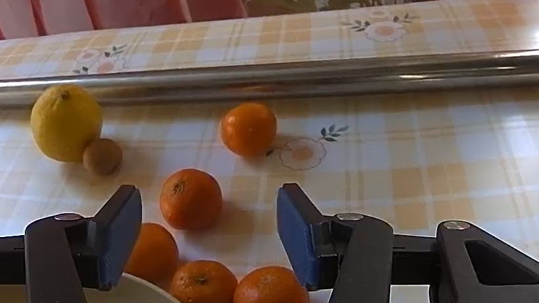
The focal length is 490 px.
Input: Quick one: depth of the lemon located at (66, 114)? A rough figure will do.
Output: 34 centimeters
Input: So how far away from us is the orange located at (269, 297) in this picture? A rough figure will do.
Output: 22 centimeters
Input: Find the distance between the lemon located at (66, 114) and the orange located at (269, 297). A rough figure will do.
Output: 19 centimeters
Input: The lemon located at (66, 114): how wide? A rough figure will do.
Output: 5 centimeters
